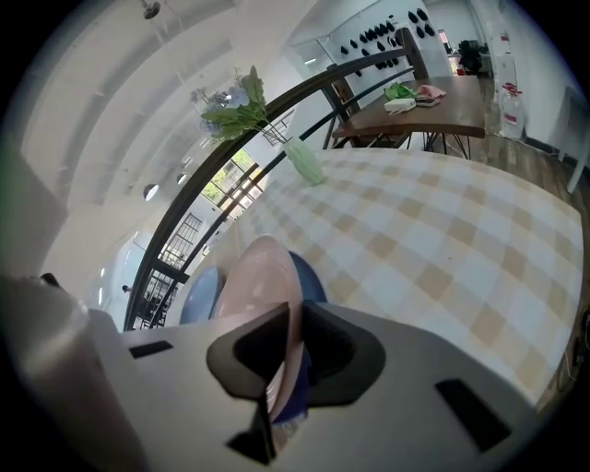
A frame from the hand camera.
<question>Depth reading at point x=327, y=136?</question>
<answer>approximately 81.4 inches</answer>
<question>Do you see a light blue plate anywhere? Return a boolean.</question>
<answer>true</answer>
<question>How far off is point x=301, y=165 from whoever took this picture?</question>
<answer>approximately 11.7 inches</answer>
